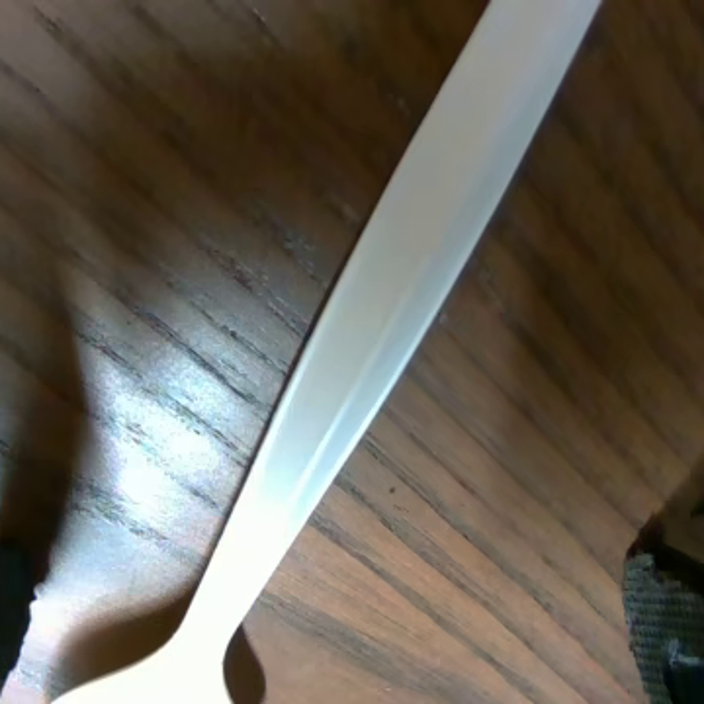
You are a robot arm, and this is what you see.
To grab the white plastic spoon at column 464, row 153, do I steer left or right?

Right for the white plastic spoon at column 464, row 153.

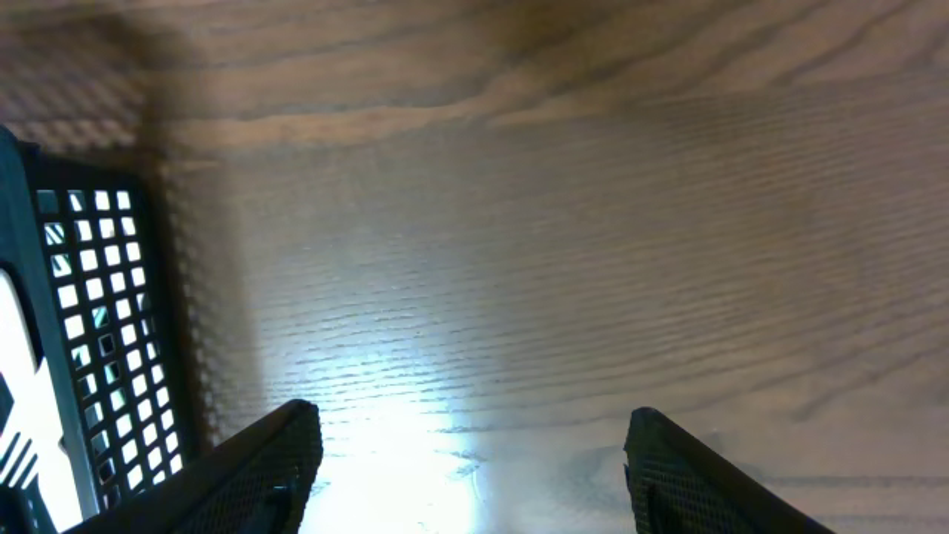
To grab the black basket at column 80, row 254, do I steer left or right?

Left for the black basket at column 80, row 254.

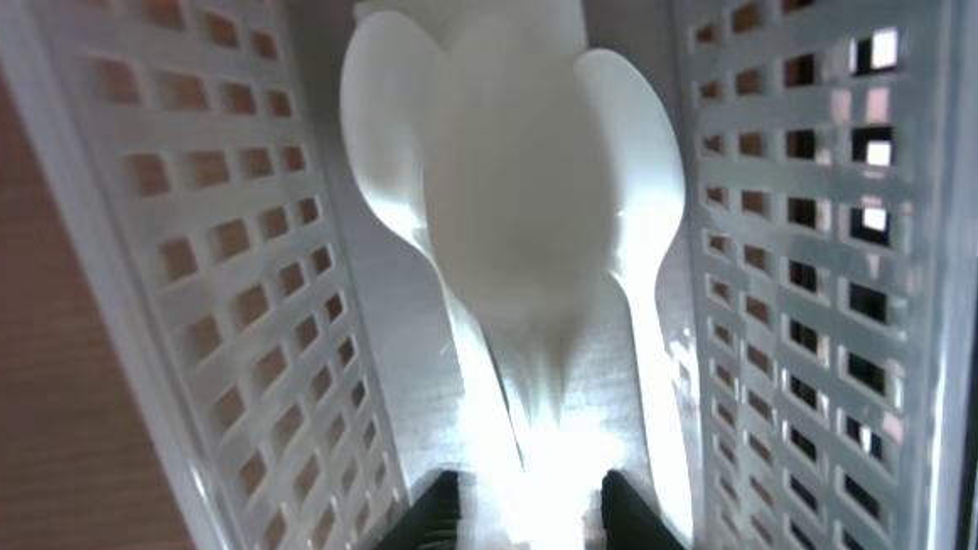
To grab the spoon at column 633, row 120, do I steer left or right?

Right for the spoon at column 633, row 120.

